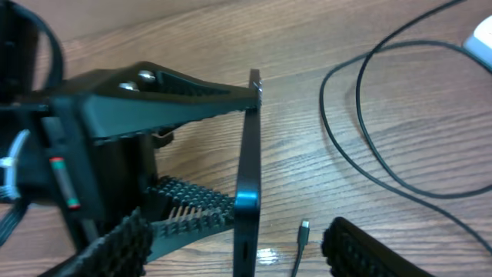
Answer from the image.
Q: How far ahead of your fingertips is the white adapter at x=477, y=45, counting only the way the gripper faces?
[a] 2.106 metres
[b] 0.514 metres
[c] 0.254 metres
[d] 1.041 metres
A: [c]
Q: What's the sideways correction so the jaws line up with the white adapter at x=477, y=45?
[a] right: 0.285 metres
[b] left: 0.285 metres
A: [a]
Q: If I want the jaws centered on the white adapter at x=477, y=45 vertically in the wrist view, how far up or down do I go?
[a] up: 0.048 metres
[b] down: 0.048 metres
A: [a]
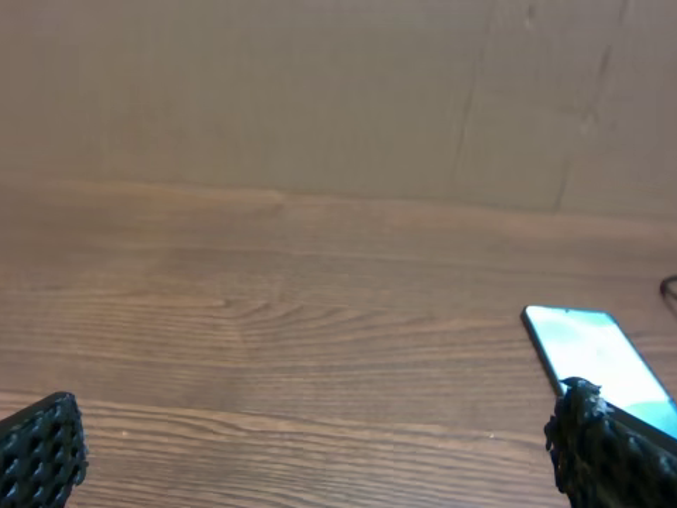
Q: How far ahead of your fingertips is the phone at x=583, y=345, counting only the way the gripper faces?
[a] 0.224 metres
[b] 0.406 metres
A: [a]
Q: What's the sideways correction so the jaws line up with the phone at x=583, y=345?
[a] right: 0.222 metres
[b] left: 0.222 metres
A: [a]
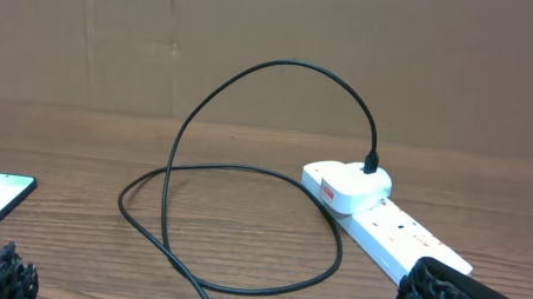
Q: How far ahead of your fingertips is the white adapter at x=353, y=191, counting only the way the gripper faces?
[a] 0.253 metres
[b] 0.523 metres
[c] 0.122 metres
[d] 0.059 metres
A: [a]
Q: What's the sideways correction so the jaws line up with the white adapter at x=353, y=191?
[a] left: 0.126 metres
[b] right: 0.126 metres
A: [b]
